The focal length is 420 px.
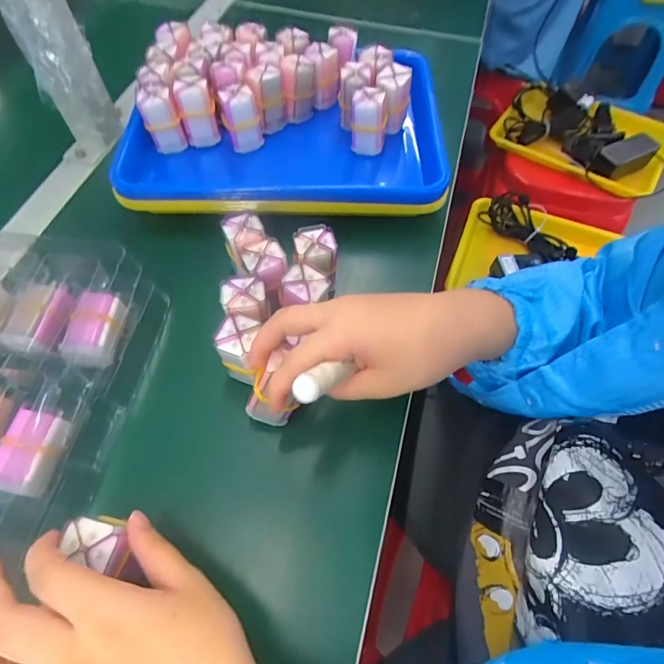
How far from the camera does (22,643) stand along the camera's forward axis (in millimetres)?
197

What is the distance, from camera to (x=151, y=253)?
42.7cm

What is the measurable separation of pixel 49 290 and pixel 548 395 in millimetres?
391

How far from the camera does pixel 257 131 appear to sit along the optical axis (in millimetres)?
437

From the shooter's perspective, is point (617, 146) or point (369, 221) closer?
point (369, 221)

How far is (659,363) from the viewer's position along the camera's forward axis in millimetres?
210

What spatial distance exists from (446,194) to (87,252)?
1.064 feet

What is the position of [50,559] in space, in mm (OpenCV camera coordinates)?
(-149, 120, 220)

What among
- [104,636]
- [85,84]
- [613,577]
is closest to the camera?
[104,636]

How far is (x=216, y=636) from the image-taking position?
21.6 cm

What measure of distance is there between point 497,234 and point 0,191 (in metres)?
0.799

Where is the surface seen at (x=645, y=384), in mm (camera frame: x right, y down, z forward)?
(161, 27, 215)

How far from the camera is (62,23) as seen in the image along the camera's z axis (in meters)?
0.375

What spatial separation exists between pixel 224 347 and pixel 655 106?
236.2cm

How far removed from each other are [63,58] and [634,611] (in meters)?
0.574

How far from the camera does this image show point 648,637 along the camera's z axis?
0.636 feet

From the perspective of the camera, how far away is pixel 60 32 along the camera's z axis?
0.373 metres

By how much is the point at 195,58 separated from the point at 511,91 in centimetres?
106.1

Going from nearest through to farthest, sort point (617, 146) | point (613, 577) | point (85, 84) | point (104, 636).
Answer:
point (104, 636), point (613, 577), point (85, 84), point (617, 146)

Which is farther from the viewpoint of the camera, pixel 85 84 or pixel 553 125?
pixel 553 125

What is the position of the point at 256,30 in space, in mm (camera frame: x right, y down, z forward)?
(-83, -331, 459)

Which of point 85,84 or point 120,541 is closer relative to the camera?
point 120,541

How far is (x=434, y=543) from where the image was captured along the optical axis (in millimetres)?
517
